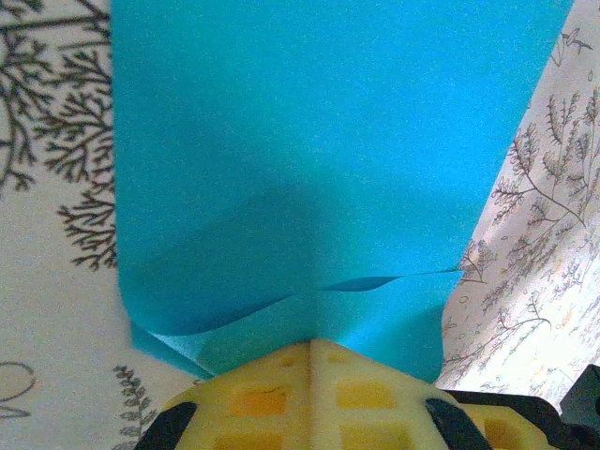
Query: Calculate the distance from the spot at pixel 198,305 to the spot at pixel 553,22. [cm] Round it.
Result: They're about 11 cm apart.
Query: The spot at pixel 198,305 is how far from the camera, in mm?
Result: That's 69 mm.
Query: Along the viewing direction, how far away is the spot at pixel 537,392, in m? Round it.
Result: 0.30 m or so.
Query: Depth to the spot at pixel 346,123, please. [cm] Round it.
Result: Its depth is about 7 cm.
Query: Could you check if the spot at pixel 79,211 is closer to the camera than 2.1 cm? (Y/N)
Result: N.
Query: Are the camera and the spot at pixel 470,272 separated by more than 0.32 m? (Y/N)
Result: N.
